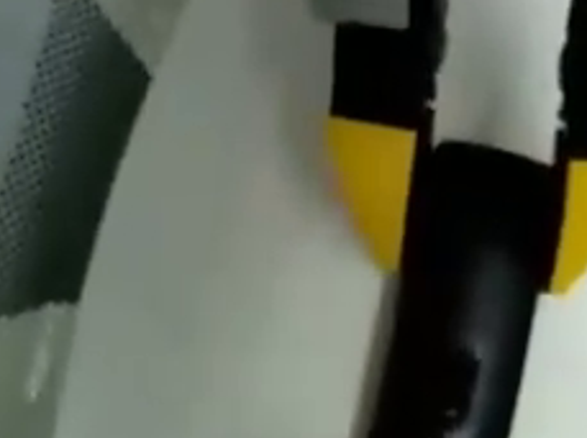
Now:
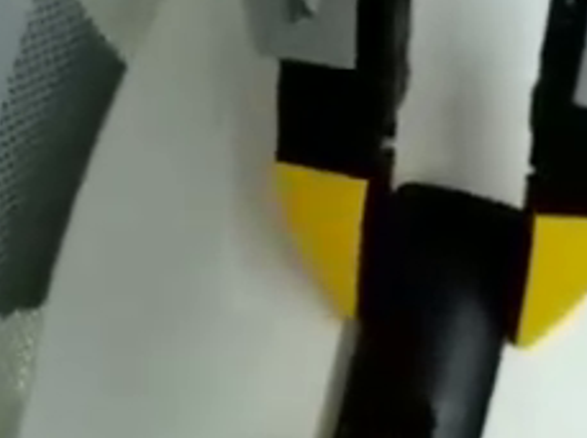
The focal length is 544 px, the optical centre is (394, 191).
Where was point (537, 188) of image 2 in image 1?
[566, 141]
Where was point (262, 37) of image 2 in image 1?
[319, 2]
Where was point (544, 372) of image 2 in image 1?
[577, 324]
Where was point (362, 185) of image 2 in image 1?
[411, 136]
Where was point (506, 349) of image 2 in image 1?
[540, 299]
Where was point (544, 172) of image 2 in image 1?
[574, 126]
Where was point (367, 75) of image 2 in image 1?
[418, 35]
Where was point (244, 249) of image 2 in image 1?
[289, 212]
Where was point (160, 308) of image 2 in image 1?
[205, 271]
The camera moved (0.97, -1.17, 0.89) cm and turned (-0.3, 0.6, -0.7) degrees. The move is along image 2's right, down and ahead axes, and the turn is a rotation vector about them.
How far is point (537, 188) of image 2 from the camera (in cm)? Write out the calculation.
Same point in image 1: (566, 141)
Lens distortion: too large to triangulate
Estimated depth: about 10.6 cm
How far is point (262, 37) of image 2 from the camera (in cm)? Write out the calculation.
Same point in image 1: (319, 2)
Lens distortion: too large to triangulate
Estimated depth: about 10.0 cm
